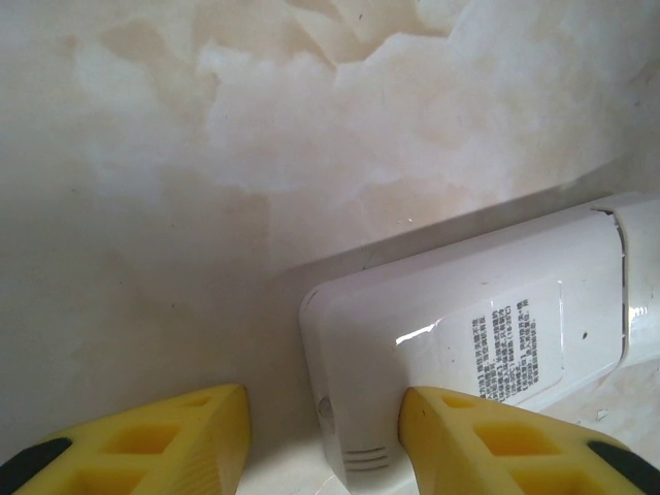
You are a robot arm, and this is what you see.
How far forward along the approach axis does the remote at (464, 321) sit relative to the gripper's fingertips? around 0.8 cm
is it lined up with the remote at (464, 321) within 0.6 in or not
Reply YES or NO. NO
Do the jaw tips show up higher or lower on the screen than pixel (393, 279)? lower
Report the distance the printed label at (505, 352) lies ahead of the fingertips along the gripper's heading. around 1.1 cm
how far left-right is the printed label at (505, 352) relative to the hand right: 4.5 cm
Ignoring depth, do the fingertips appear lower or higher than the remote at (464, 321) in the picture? lower
